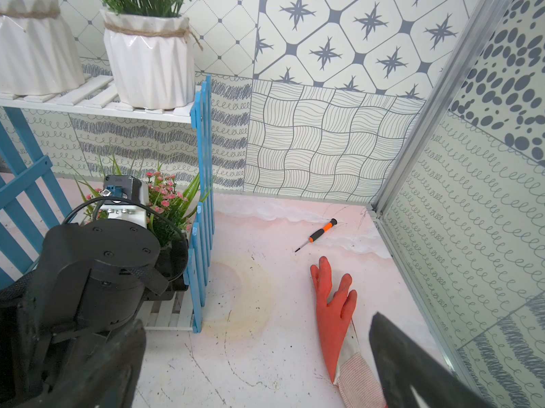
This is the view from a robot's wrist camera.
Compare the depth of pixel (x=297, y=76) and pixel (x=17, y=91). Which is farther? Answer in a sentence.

Ranking pixel (x=297, y=76) and pixel (x=17, y=91) by depth, the farther comes out as pixel (x=297, y=76).

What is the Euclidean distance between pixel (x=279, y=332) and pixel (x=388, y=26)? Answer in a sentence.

The distance from pixel (x=279, y=332) to pixel (x=388, y=26) is 21.5 in.

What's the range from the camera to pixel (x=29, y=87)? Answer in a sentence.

Relative to the camera, pixel (x=29, y=87) sits at a depth of 8.7 in.

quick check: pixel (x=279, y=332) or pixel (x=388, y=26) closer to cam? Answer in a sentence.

Of pixel (x=279, y=332) and pixel (x=388, y=26), the shallower in depth is pixel (x=279, y=332).

